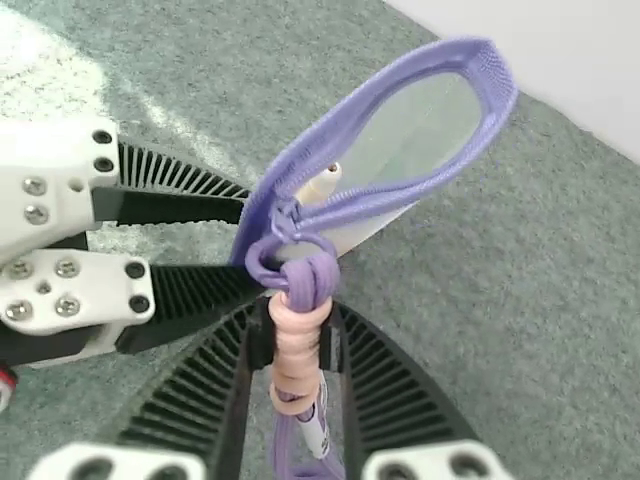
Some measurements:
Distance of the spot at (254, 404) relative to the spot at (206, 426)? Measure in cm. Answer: Straight line: 23.2cm.
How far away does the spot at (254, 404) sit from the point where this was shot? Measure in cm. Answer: Looks like 30.2cm.
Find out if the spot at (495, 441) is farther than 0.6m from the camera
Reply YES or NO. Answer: NO
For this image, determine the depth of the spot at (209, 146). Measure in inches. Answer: Approximately 14.4in.
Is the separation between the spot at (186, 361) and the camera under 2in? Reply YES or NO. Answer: NO
